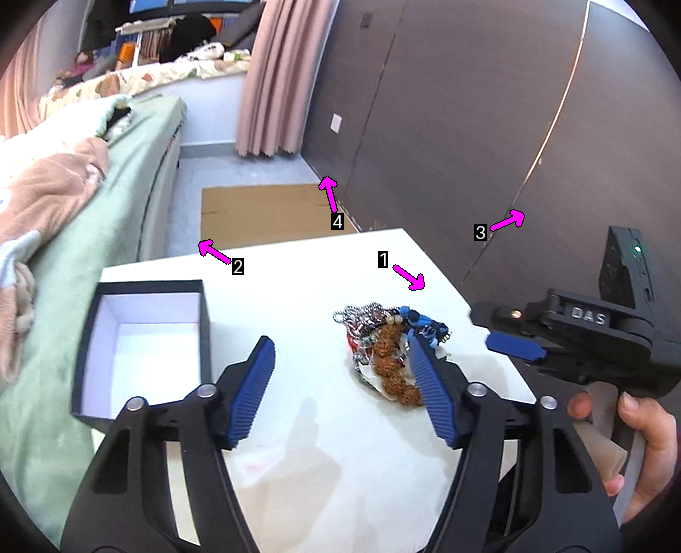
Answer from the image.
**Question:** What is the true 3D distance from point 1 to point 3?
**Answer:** About 0.432 m.

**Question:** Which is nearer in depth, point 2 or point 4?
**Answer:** Point 2.

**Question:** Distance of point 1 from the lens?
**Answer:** About 0.334 m.

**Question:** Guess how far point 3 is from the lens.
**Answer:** About 0.532 m.

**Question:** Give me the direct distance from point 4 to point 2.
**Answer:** About 0.808 m.

